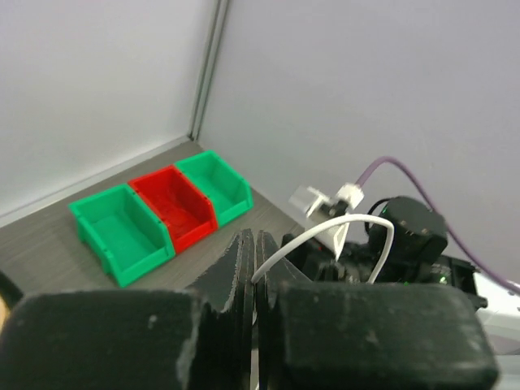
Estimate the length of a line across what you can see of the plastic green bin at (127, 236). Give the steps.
True size ≈ 18.4 cm
Opposite edges: (99, 193), (147, 272)
Apparent size = √((147 − 99)² + (272 − 193)²) = 92 px
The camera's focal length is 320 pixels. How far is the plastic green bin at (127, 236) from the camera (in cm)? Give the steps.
Depth = focal length × true size / apparent size = 320 × 18.4 / 92 = 64.0 cm
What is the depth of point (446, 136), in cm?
61.1
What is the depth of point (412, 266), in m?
0.342
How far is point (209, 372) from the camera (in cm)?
4.2
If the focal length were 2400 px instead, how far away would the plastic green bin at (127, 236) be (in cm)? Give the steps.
Depth = focal length × true size / apparent size = 2400 × 18.4 / 92 = 480.0 cm
